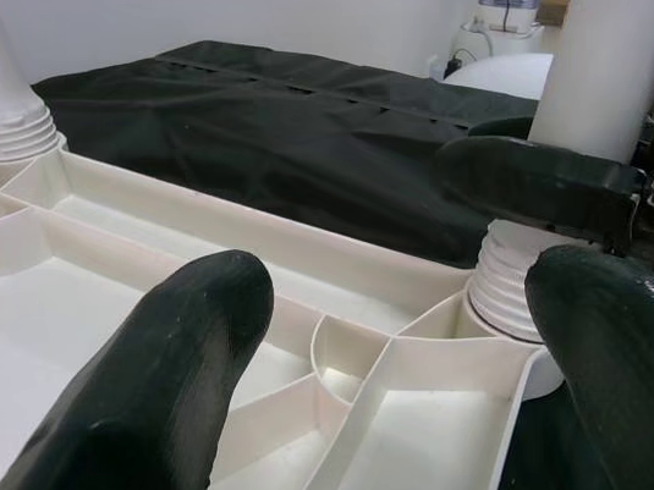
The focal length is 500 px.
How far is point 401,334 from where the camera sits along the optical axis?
20.6 centimetres

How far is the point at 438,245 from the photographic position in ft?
0.92

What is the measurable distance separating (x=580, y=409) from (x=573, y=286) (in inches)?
0.83

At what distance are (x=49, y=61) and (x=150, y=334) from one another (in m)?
0.51

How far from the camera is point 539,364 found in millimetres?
193

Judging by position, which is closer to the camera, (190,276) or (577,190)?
(190,276)

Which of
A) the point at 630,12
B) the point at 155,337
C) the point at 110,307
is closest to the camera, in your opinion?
the point at 155,337

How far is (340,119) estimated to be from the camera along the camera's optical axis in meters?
0.41

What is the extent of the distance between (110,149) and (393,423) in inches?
10.71

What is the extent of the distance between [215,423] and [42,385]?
0.554 ft

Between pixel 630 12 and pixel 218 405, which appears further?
pixel 630 12

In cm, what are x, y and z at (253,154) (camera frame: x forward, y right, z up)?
(35.3, -5.1, 6.4)

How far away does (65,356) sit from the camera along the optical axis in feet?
0.73

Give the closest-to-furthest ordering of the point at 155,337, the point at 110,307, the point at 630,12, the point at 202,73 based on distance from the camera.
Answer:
the point at 155,337 < the point at 630,12 < the point at 110,307 < the point at 202,73

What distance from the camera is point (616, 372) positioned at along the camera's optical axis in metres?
0.07

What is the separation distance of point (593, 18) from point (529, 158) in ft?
0.17

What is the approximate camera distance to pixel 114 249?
26.0cm

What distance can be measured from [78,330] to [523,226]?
0.664ft

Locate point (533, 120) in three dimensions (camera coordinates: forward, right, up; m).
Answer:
(0.194, 0.083, 0.050)

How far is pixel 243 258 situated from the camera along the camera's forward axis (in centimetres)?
9.4

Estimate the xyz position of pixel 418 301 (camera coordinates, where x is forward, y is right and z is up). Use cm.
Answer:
(23.4, 4.4, -2.7)

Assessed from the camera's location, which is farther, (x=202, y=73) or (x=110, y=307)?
(x=202, y=73)

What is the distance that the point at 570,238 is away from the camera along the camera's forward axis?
0.589 ft
